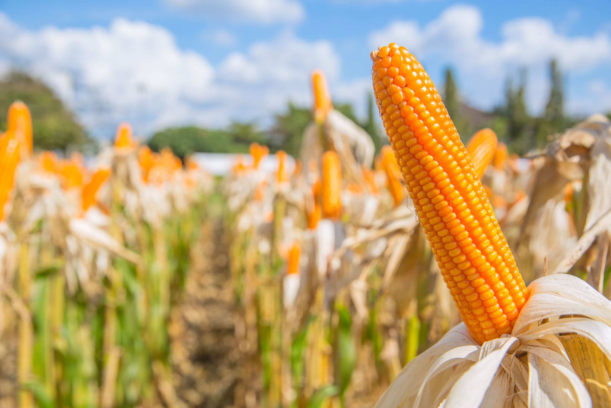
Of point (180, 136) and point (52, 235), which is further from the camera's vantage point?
point (180, 136)

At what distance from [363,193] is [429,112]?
3.77 meters

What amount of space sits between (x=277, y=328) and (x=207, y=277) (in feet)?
22.7

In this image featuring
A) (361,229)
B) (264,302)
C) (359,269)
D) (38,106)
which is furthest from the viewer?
(38,106)

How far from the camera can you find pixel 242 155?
1246 centimetres

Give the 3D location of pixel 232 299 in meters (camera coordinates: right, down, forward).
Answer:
(-1.54, 2.00, 8.05)

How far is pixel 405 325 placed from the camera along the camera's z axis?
2.19 m

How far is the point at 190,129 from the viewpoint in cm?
6775

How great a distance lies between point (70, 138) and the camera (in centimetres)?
3269

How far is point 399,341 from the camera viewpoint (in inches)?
170

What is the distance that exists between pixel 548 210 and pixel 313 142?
60.4 inches

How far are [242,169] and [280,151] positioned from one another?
4175 mm

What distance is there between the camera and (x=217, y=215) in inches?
823

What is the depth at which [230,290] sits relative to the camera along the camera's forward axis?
8.72 m

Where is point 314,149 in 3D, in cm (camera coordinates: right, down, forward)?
(7, -40, 281)

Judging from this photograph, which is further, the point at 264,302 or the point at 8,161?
the point at 264,302

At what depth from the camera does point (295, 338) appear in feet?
8.43

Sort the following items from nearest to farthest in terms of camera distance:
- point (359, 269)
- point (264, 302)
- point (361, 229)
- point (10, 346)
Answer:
point (359, 269) → point (361, 229) → point (264, 302) → point (10, 346)

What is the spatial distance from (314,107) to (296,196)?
0.94 metres

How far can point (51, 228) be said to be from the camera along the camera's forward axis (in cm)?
263

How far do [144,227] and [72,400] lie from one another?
217 centimetres

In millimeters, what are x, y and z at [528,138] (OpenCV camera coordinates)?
(17456, -5129, 29906)

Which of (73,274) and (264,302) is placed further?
(264,302)
